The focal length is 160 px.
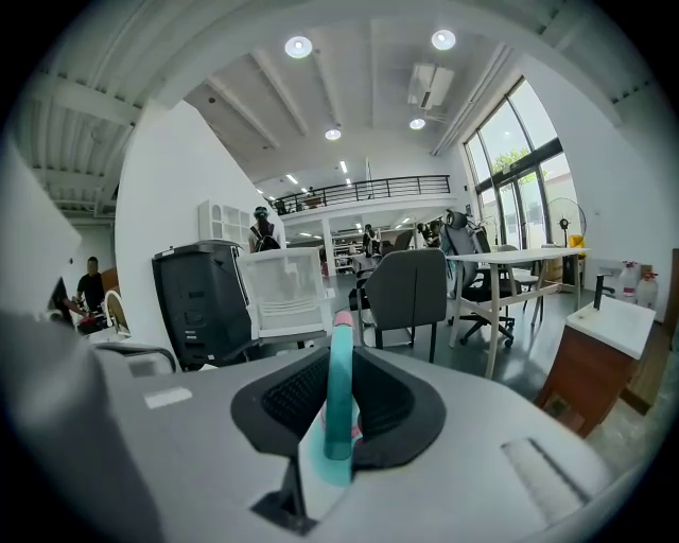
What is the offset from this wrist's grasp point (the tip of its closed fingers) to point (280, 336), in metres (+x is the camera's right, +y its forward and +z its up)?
(-0.329, 0.708, -0.328)

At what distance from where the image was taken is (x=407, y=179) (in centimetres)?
480.1

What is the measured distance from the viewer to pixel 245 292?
1172 millimetres

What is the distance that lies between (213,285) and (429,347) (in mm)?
1641

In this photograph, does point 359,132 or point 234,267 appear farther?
point 359,132

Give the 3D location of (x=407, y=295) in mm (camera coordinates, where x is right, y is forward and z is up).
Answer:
(313, 711, -128)

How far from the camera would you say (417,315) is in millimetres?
740

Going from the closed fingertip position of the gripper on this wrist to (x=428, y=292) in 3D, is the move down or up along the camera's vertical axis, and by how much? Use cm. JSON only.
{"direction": "down", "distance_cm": 6.1}

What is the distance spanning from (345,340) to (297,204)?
6.486 metres

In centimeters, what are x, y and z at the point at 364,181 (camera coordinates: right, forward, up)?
(80.9, 514.1, 301.7)

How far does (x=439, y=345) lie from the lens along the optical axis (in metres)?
1.110

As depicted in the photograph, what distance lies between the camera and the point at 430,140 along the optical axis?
13.916ft

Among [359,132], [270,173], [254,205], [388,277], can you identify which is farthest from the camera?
[270,173]

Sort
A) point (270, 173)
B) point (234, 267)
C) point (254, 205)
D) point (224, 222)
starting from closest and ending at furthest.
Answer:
point (234, 267) < point (224, 222) < point (254, 205) < point (270, 173)

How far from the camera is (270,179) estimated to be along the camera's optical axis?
544.1 cm

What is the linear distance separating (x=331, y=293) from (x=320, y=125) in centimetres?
594.9

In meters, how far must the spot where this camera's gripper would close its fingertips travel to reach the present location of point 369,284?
0.685

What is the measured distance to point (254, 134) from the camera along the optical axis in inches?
160.02

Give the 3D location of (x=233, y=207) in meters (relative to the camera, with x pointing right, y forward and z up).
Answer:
(-2.034, 2.585, 1.155)

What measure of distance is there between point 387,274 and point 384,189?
209.55 inches

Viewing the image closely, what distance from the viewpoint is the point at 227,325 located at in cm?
90.2

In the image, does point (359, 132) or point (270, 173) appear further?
point (270, 173)

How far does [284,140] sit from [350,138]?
2363 mm

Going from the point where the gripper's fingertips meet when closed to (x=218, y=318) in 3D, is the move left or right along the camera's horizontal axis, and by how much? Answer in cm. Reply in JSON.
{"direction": "left", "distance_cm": 79.0}

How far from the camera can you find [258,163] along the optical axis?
5.062 metres

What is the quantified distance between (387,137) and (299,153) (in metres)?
3.144
